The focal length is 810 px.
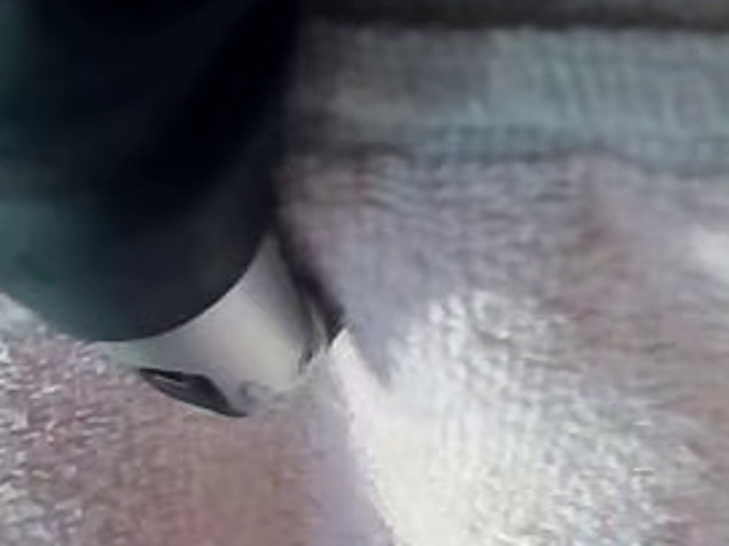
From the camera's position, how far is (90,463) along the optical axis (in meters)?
0.101

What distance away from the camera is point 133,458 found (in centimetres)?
10.2

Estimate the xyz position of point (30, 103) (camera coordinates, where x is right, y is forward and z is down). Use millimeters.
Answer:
(-24, 59, -12)

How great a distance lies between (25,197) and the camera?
0.220 feet

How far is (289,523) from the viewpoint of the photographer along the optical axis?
10.5 centimetres

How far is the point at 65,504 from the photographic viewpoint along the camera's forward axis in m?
0.101

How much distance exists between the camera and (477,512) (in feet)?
0.312

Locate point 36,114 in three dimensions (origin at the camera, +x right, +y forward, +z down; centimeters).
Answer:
(-2.4, 5.9, -1.2)

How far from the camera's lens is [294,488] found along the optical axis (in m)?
0.103

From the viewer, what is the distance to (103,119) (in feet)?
0.205

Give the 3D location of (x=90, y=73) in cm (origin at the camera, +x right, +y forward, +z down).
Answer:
(-2.0, 5.9, -1.5)

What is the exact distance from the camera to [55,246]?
73 millimetres
